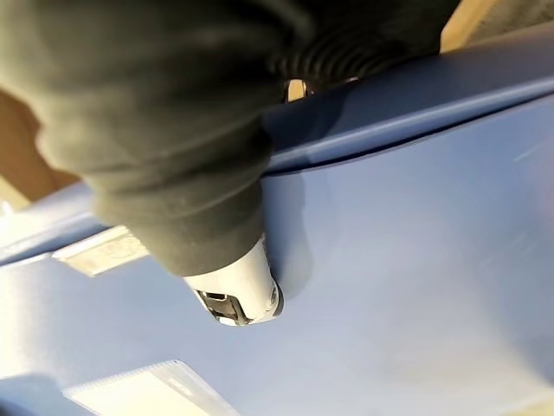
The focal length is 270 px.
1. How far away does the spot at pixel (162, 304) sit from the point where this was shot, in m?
0.141 m
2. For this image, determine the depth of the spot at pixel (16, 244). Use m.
0.114 m
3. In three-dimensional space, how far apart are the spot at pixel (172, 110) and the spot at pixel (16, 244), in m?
0.102 m
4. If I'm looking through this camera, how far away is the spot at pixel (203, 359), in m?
0.188 m
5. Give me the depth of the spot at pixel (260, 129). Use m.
0.085 m
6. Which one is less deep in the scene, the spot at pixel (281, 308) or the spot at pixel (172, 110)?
the spot at pixel (172, 110)
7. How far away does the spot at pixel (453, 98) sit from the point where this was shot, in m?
0.083 m
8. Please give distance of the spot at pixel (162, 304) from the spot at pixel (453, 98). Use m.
0.147 m
